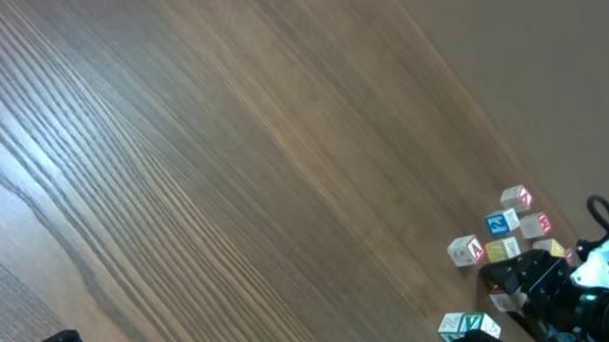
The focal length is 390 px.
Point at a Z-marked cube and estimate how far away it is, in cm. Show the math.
Pixel: (466, 248)
Edge pixels: (459, 237), (472, 264)
Size in pixels = sqrt((472 - 459)^2 + (264 - 237)^2) = 30 px
Actual size: about 3.8 cm
Distance from the camera = focal length * actual size / size in pixels = 390 * 3.8 / 30 = 49.4 cm
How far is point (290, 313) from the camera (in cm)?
39.0
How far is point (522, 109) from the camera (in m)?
0.613
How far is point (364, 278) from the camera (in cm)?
44.3
